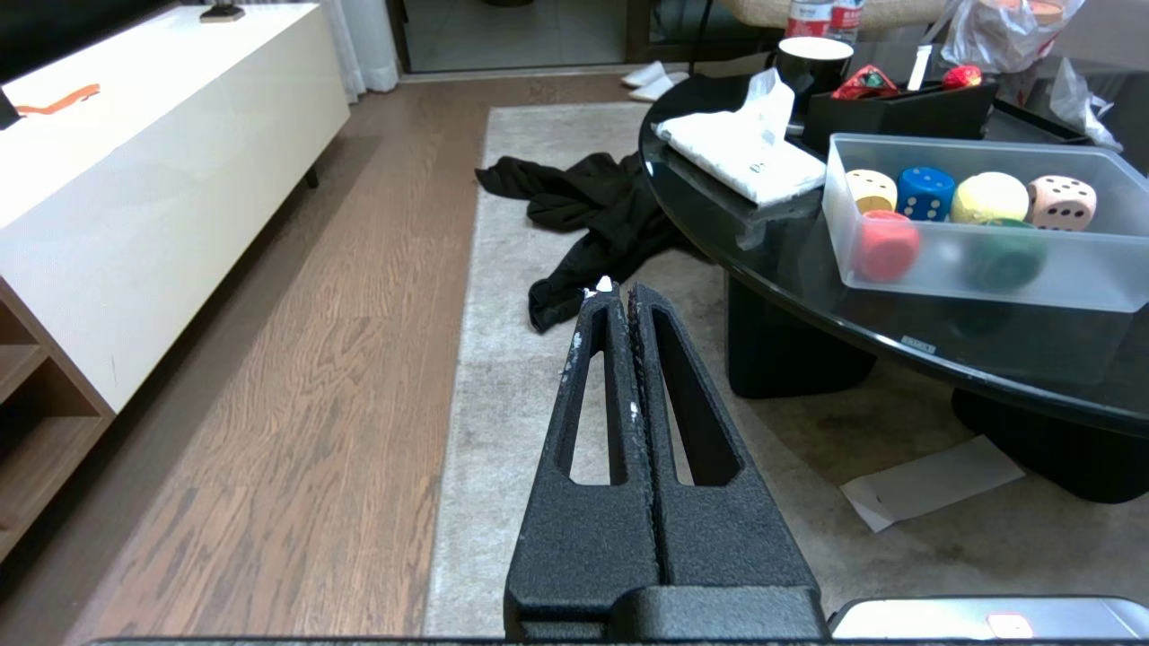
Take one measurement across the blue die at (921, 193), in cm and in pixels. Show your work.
Actual size ≈ 4.9 cm
Endpoints: (898, 192), (953, 195)
Apparent size = sqrt((953 - 898)^2 + (195 - 192)^2) = 55 px
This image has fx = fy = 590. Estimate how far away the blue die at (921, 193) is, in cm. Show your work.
Distance = focal length * actual size / apparent size = 590 * 4.9 / 55 = 52.6 cm
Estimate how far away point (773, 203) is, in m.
0.627
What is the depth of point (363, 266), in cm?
129.3
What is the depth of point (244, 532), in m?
0.821
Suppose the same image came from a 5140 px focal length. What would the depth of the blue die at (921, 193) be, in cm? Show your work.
Distance = focal length * actual size / apparent size = 5140 * 4.9 / 55 = 457.9 cm
